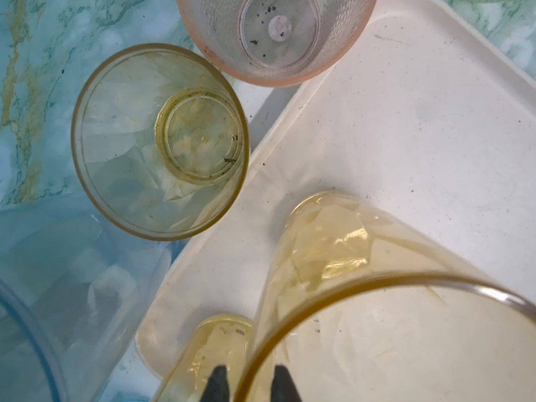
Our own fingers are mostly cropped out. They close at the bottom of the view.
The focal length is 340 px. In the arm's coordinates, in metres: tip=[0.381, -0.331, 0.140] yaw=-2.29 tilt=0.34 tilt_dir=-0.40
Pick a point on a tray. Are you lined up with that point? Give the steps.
Tray: pixel (423, 126)
Where the gripper would land: (264, 243)
Offset right in the picture ≈ 0.091 m
Offset up in the picture ≈ 0.068 m
Picture right, in the arm's axes = (cos(yaw), sin(yaw)) = (cos(-2.29), sin(-2.29)) = (-0.659, -0.752)
Picture up, in the arm's axes = (-sin(yaw), cos(yaw)) = (0.752, -0.659)
Move = offset right × picture right + offset up × picture up = 0.091 × (-0.659, -0.752) + 0.068 × (0.752, -0.659) = (-0.009, -0.113) m
Goal = tip + move = (0.381, -0.331) + (-0.009, -0.113) = (0.372, -0.444) m
Distance to move = √((-0.009)² + (-0.113)²) = 0.113 m
Lined up (within 0.02 m)? 0.113 ≥ 0.02, so no
